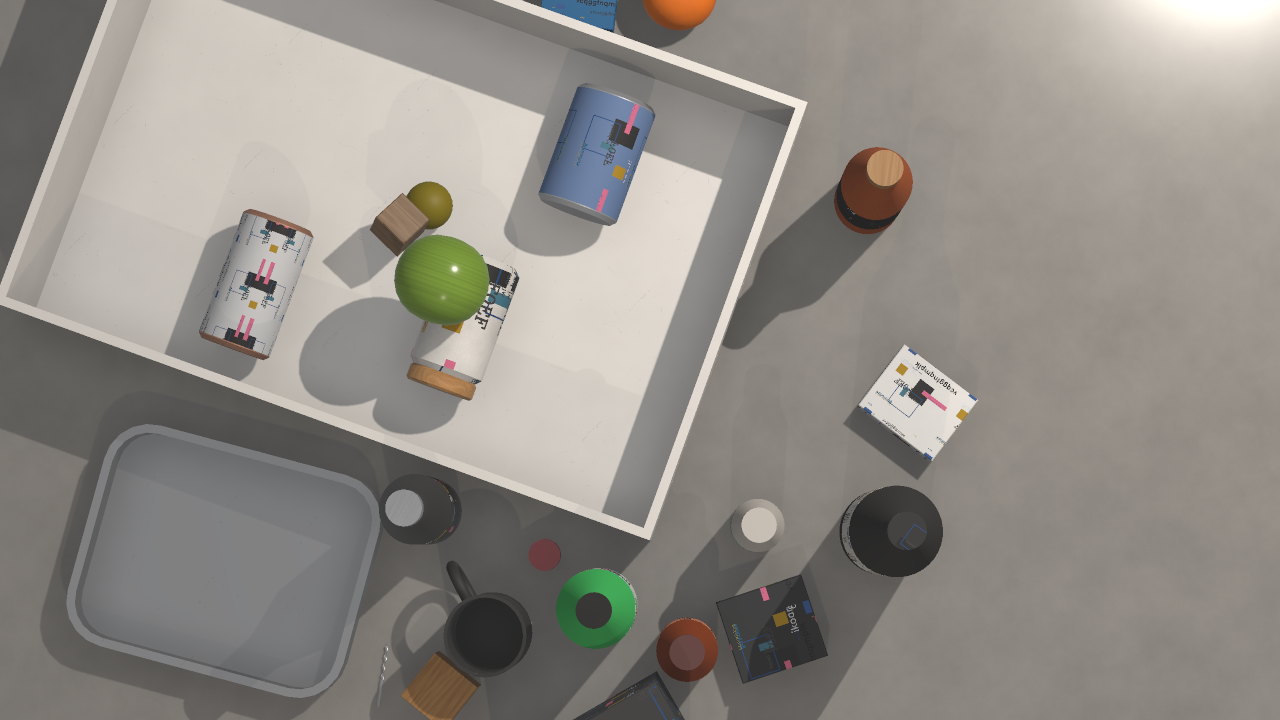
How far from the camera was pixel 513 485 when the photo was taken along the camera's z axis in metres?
2.478

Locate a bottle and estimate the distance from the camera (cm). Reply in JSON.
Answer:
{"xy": [420, 510], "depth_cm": 236.7}

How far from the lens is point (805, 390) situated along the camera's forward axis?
2600 millimetres

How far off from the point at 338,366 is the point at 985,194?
1.974 feet

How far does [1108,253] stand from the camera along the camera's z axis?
8.541ft

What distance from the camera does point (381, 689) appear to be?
2.585 meters

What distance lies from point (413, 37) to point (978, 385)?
59.8cm

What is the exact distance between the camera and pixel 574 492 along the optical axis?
2.594 m

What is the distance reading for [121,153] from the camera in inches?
103.13

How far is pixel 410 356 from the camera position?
260.4 centimetres

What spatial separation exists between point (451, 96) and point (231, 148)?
20.4 centimetres

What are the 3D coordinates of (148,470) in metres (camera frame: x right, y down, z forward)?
(-0.441, 0.099, 2.601)

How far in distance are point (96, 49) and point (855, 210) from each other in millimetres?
670

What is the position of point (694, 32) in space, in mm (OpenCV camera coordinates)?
(49, -296, 2622)

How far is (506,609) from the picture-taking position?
2.587m
